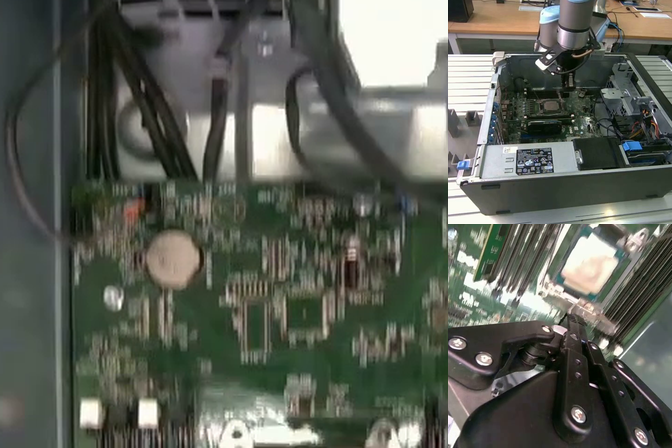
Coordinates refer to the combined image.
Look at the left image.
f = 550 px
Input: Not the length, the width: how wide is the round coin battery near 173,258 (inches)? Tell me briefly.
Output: It's about 0.8 inches across.
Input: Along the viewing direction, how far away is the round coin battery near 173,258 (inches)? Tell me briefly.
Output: 7.9 inches.
